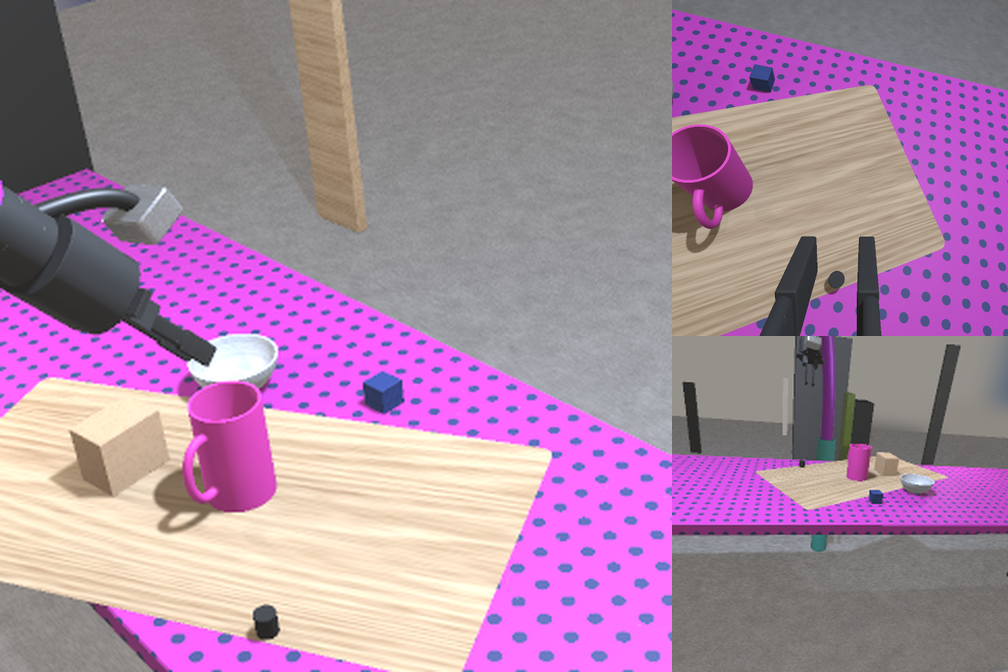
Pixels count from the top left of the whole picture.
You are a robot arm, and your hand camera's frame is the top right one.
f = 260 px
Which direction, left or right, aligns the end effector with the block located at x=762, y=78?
left
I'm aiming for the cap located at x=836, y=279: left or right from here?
left
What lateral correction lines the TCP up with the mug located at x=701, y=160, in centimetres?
21.2 cm to the left
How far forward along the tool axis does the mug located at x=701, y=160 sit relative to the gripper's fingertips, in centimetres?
25.7 cm
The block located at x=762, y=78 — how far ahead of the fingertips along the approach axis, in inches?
14.7 in
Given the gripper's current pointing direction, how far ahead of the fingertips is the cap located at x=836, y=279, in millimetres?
201 mm
